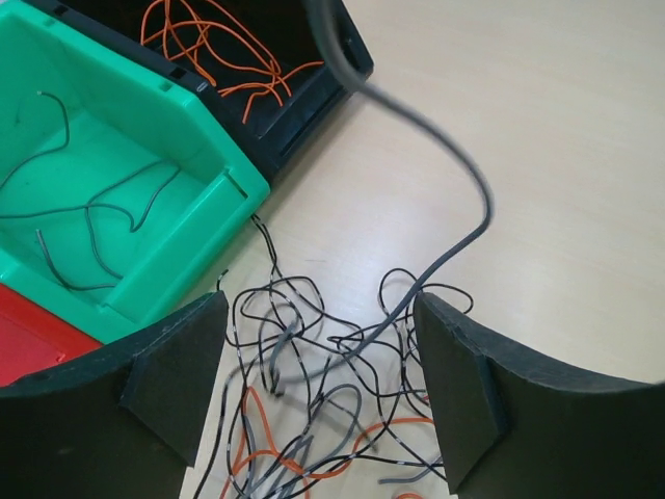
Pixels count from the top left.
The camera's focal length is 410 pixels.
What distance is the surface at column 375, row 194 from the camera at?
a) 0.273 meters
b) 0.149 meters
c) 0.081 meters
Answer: a
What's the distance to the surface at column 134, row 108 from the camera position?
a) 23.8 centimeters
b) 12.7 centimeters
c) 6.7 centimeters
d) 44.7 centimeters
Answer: a
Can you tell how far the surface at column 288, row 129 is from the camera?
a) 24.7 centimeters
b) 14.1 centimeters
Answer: a
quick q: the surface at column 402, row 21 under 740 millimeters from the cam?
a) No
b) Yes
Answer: b
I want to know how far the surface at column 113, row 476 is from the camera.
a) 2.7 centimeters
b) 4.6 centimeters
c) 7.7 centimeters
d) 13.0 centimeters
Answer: c
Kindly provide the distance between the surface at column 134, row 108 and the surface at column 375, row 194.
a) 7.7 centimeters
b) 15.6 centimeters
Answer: b
